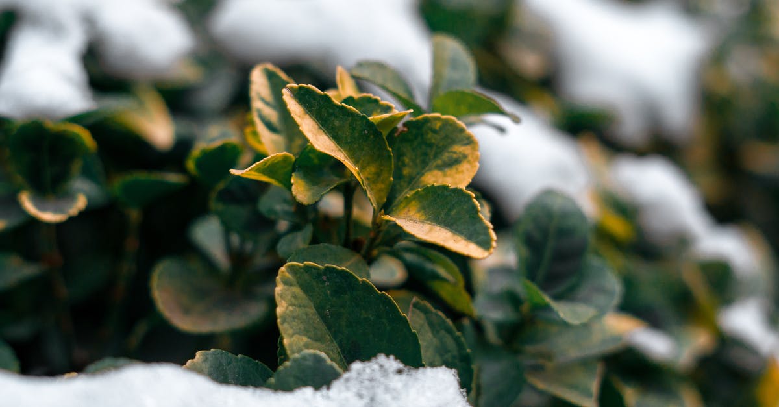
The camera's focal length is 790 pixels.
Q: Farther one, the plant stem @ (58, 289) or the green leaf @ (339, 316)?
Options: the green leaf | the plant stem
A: the plant stem
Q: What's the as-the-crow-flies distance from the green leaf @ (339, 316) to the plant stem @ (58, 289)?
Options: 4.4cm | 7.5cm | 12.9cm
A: 12.9cm
